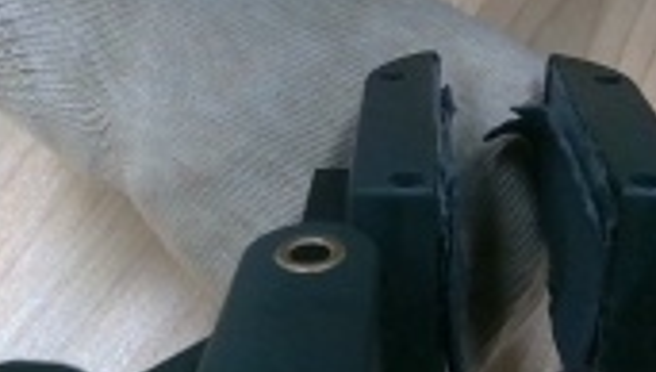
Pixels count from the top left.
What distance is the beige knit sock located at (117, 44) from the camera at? 10.0 cm
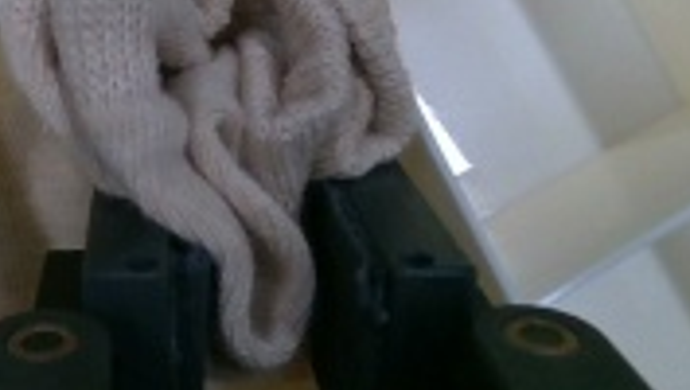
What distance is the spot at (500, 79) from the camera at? 15.2 cm
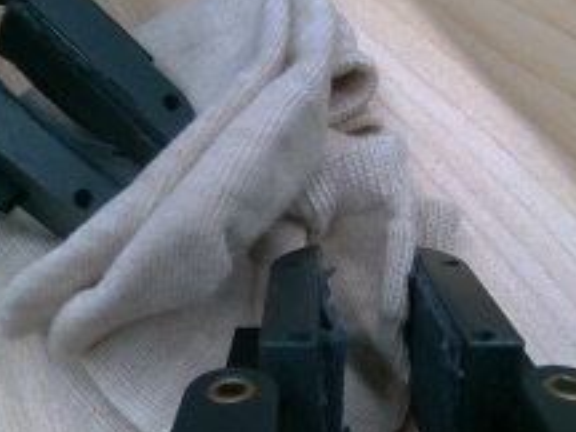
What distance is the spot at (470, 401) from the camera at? 6.4 cm
